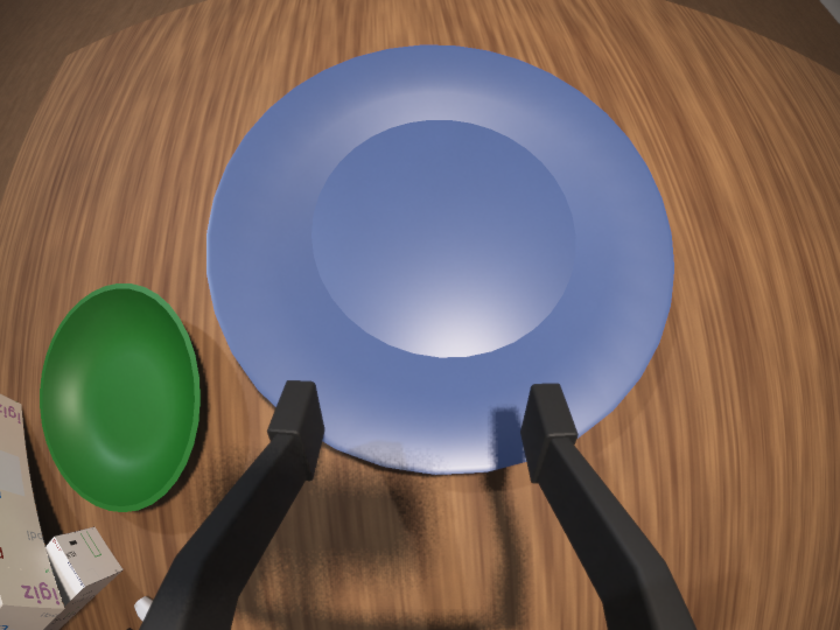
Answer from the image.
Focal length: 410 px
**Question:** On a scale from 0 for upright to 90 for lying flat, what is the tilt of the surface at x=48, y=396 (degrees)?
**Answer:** 38

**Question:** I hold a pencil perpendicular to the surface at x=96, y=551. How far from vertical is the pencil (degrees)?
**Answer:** 90

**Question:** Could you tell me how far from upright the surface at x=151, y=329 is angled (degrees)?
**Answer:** 57

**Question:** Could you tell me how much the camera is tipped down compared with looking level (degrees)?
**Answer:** 75

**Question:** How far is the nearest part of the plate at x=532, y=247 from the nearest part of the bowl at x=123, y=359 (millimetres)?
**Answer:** 16

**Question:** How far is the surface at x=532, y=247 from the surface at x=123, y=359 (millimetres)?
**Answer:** 230

